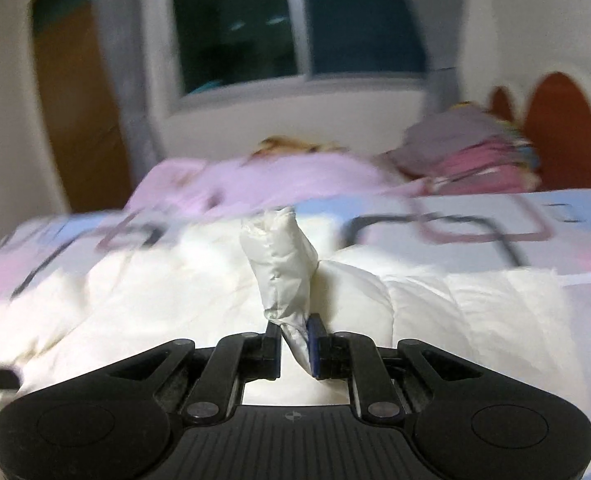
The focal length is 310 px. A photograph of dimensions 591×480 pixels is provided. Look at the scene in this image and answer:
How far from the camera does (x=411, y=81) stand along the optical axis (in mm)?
1595

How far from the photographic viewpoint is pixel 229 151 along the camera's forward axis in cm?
185.2

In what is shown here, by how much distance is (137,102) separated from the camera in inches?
62.47

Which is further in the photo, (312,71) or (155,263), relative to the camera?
(312,71)

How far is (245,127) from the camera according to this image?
178.8cm

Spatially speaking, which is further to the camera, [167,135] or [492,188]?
[167,135]

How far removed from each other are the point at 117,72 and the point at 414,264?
6.381 feet

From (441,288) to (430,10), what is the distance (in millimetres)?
1744

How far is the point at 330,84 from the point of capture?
5.433ft

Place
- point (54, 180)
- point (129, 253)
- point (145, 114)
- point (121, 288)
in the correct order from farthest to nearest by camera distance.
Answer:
point (54, 180)
point (145, 114)
point (129, 253)
point (121, 288)

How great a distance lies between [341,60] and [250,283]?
170.5cm

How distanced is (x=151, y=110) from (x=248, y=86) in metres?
0.657

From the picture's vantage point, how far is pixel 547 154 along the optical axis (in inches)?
40.22

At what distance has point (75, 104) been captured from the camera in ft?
5.391

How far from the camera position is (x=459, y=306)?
30.9 centimetres

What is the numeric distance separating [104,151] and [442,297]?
2.263 meters

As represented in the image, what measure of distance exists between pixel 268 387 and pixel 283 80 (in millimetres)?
1808

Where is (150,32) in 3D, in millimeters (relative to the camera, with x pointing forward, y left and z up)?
(1477, 925, 1331)

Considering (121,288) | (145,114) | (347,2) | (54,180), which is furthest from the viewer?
(54,180)

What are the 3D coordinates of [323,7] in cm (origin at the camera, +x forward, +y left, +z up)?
(143.6, -16.3, 138.0)

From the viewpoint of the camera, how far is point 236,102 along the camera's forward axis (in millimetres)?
1733

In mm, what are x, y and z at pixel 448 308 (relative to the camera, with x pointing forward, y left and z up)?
(309, -172, -76)

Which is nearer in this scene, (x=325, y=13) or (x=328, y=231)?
(x=328, y=231)
